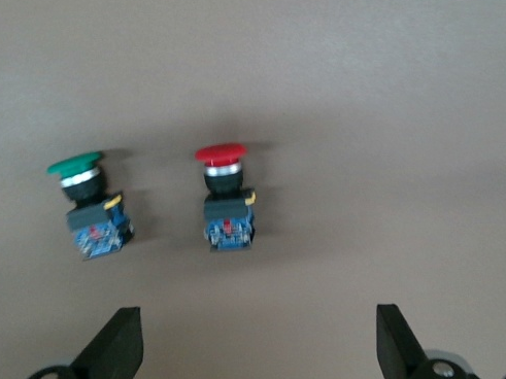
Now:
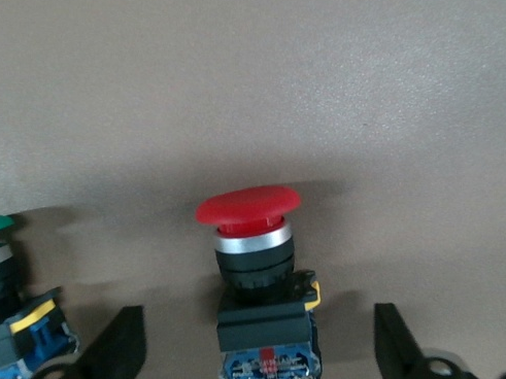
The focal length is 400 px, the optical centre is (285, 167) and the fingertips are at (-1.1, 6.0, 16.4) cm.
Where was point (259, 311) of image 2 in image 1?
[224, 202]
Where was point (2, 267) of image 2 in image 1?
[97, 177]
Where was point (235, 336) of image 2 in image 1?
[212, 213]
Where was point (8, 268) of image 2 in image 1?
[99, 178]
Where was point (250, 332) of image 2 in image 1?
[219, 212]
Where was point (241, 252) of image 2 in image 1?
[216, 175]
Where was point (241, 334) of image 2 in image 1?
[215, 213]
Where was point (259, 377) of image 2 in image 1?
[222, 234]
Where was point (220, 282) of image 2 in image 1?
[205, 191]
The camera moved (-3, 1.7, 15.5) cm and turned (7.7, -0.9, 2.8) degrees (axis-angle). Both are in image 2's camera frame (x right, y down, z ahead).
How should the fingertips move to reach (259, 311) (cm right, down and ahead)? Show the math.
Same point in image 1: (224, 202)
Lens distortion: small
Without the rotation = (224, 202) rotated by (-7.7, 0.9, -2.8) degrees = (232, 260)
Disparity in y = 260 - 311 = -51 px
Pixels from centre = 260 - 167 = 93 px
Depth = (focal length · move down - pixels from centre · move ahead) / disparity = (400 · 1.7 - 93 · 15.5) / (-51) = (680 - 1441.5) / (-51) = -761.5 / (-51) = 14.9 cm
Right of the camera = (x - centre x) · depth / focal length = (259 - 285) · 14.9 / 400 = -1.0 cm
Down from the camera = (y - centre y) · depth / focal length = (311 - 167) · 14.9 / 400 = 5.4 cm
From the fingertips = (right, down, depth) - fingertips = (-1.0, 5.4, 14.9) - (-1.1, 6.0, 16.4) = (0.1, -0.6, -1.5) cm
Would closing now pinch that exact spot? yes
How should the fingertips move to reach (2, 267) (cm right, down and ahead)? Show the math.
Same point in image 1: (97, 177)
Lens distortion: small
Without the rotation = (97, 177) rotated by (-7.7, 0.9, -2.8) degrees = (104, 240)
Disparity in x = 104 - 2 = 102 px
Pixels from centre = 104 - 285 = -181 px
Depth = (focal length · move right - pixels from centre · move ahead) / disparity = (400 · (-3) - (-181) · 15.5) / 102 = (-1200 - (-2805.5)) / 102 = 1605.5 / 102 = 15.7 cm
Right of the camera = (x - centre x) · depth / focal length = (2 - 285) · 15.7 / 400 = -11.1 cm
Down from the camera = (y - centre y) · depth / focal length = (267 - 167) · 15.7 / 400 = 3.9 cm
From the fingertips = (right, down, depth) - fingertips = (-11.1, 3.9, 15.7) - (-1.1, 6.0, 16.4) = (-10.0, -2.1, -0.7) cm
Would closing now pinch that exact spot? no
